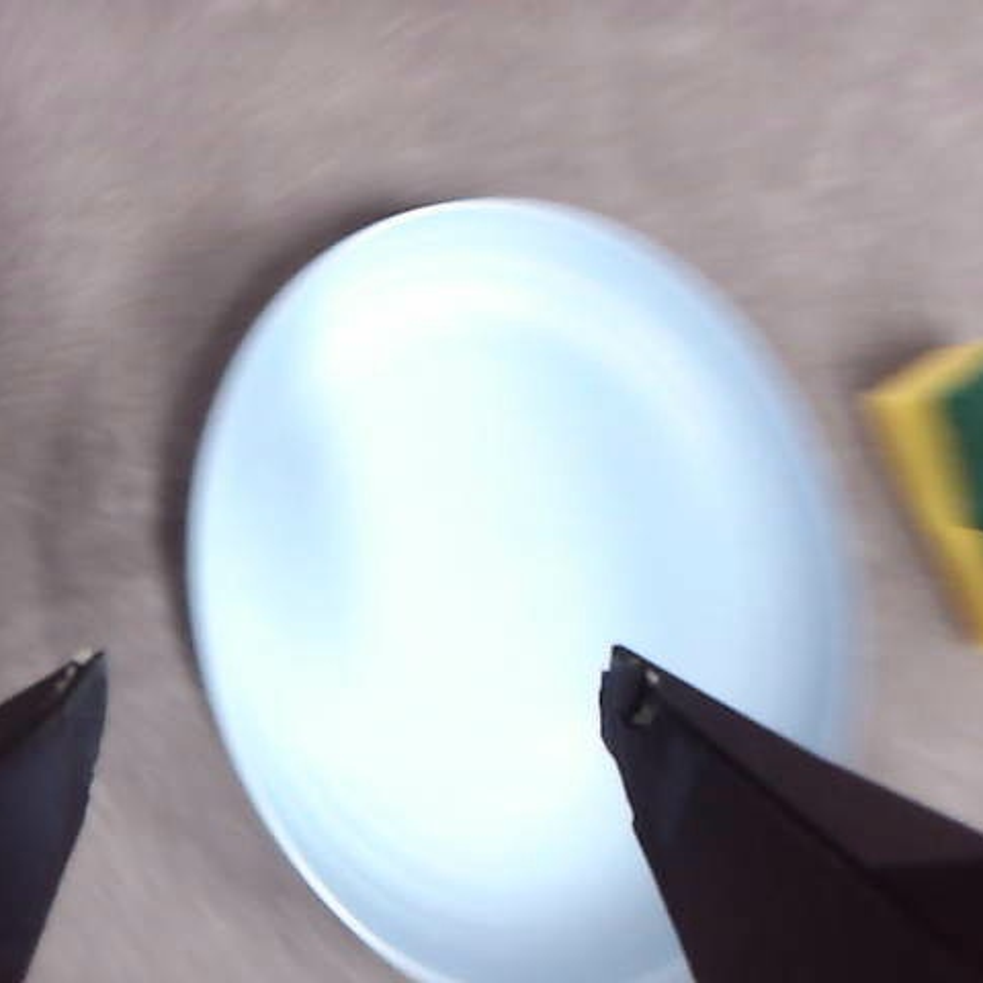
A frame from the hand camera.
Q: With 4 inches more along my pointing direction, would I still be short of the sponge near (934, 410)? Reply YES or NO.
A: YES
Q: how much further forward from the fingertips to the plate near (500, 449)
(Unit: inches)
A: ~5 inches
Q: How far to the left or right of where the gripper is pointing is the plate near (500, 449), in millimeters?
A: 41 millimeters to the right
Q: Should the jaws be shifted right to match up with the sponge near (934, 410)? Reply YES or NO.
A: YES
